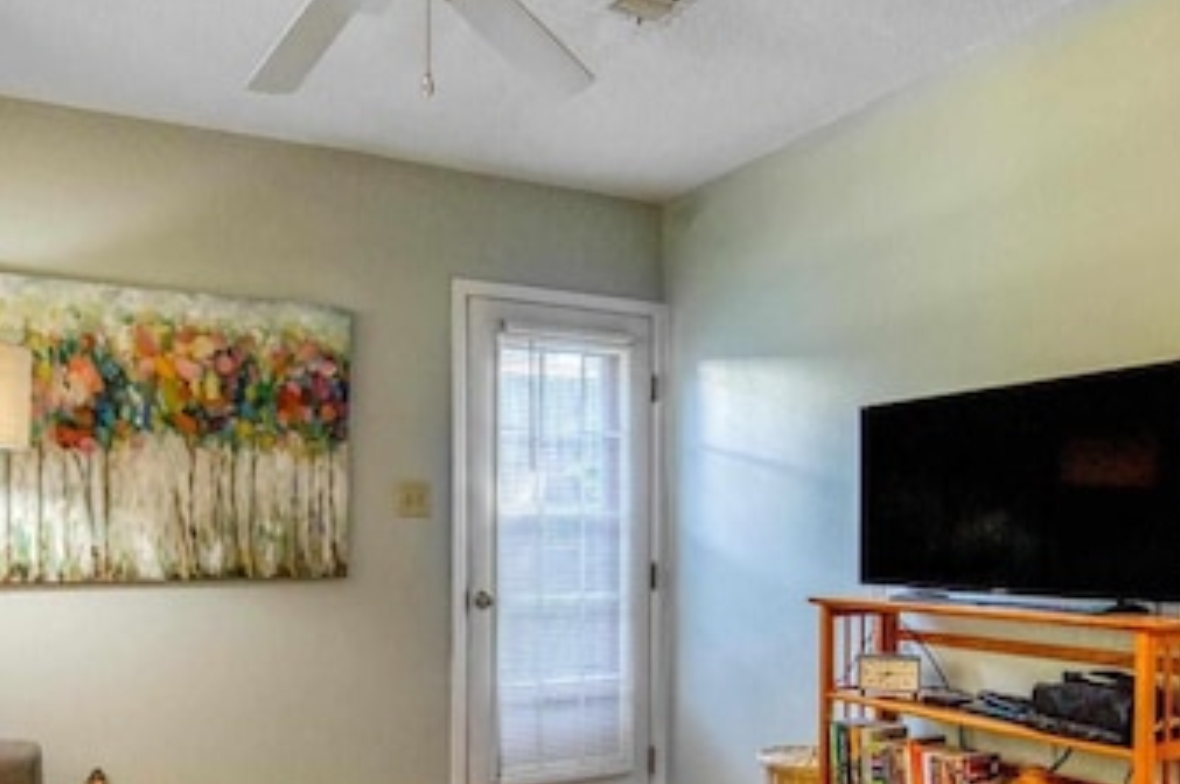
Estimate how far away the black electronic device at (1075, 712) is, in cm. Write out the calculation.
Endpoints: (1029, 697), (1134, 710)
Actual span ≈ 24.0 cm
Apparent span = √((1134 - 1029)² + (710 - 697)²) = 106 px
Focal length ≈ 970 px
Depth = focal length × actual span / apparent span = 970 × 24.0 / 106 = 219.6 cm
